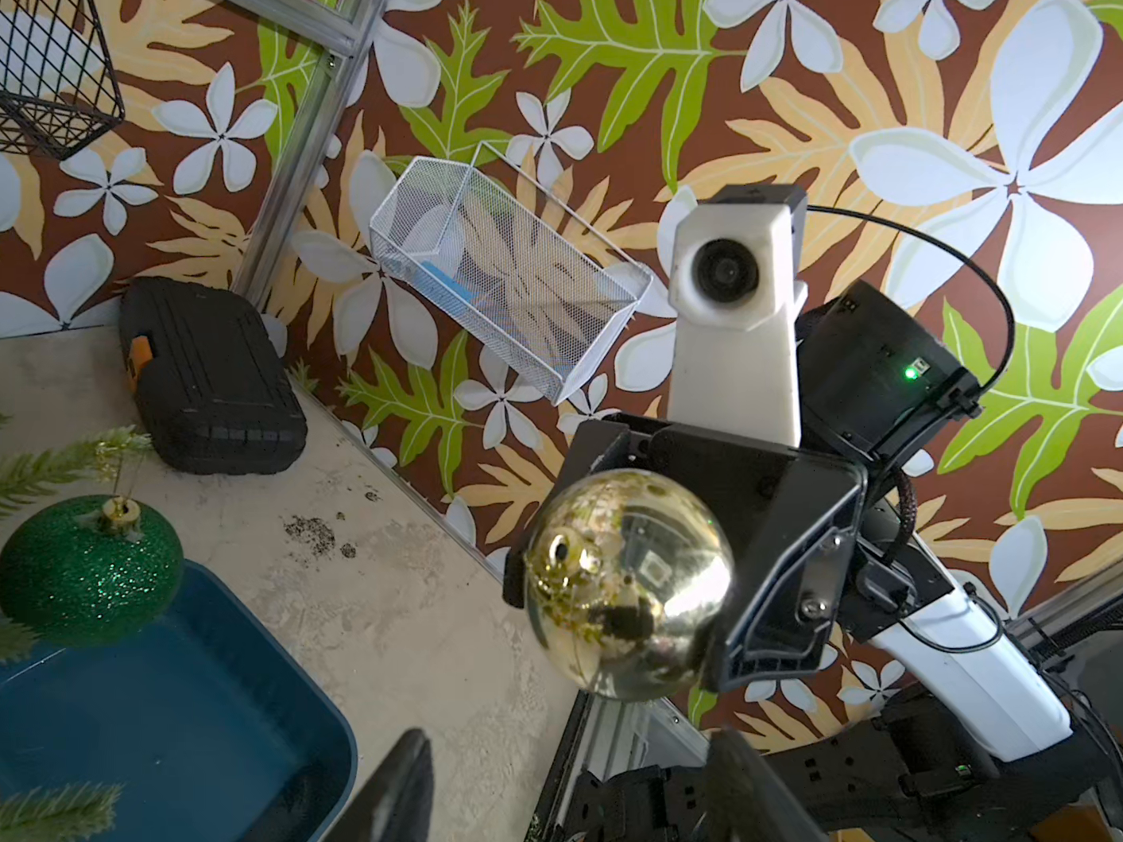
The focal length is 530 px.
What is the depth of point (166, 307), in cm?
60.6
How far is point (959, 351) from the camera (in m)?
0.555
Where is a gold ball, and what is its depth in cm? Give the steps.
Pixel: (629, 585)
Endpoints: (525, 546), (714, 616)
Span in the image = √((714 - 525)² + (616 - 546)²) = 202 px
Real span ≈ 4.8 cm
Distance = focal length · real span / span in the image = 530 · 4.8 / 202 = 12.6 cm
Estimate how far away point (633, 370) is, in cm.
66.5
